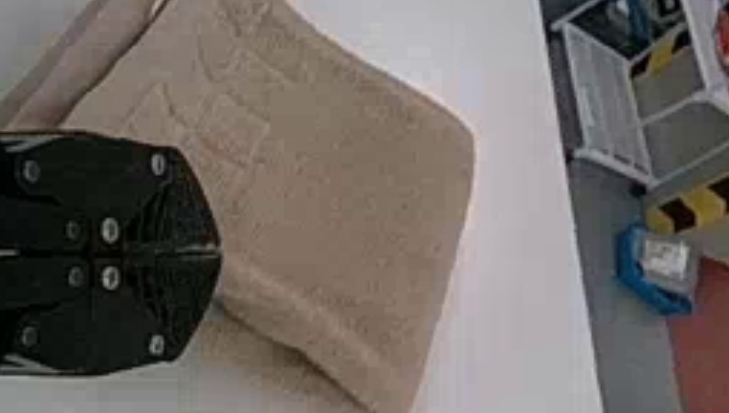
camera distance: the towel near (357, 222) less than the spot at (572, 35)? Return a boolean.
True
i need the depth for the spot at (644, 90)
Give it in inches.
92.1 inches
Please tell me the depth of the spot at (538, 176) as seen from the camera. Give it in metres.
0.462 metres
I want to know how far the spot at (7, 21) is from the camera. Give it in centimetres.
28.4 centimetres
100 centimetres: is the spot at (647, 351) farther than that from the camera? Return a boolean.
True
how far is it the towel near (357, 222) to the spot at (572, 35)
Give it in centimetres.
215.2 centimetres
